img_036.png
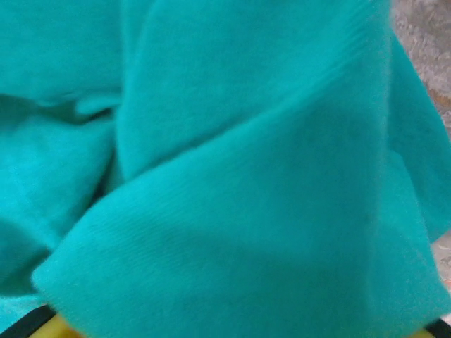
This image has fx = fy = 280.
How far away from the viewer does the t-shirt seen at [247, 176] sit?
Roughly 2.8 inches.

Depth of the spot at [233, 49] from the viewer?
3.4 inches or so.

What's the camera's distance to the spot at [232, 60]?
Roughly 3.4 inches from the viewpoint.

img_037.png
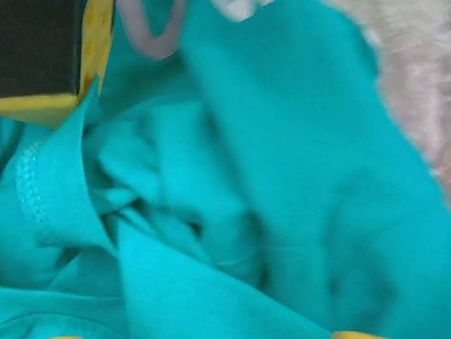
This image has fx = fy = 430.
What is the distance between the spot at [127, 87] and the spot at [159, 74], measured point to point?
roughly 0.7 inches

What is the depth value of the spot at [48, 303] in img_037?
Close to 5.2 inches.

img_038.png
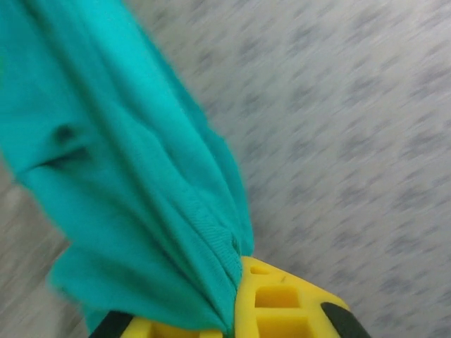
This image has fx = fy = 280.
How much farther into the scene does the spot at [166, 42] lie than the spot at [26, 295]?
7.5 inches farther.

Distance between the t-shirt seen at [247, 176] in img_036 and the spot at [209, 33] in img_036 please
My estimate is 1.9 inches.

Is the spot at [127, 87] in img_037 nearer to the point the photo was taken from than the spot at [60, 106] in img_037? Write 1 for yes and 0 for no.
0

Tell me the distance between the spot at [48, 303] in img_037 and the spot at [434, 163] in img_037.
I get 10.1 inches.

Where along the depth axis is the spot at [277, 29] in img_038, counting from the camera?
About 16.7 inches from the camera.

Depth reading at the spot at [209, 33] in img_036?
3.4 inches or so.

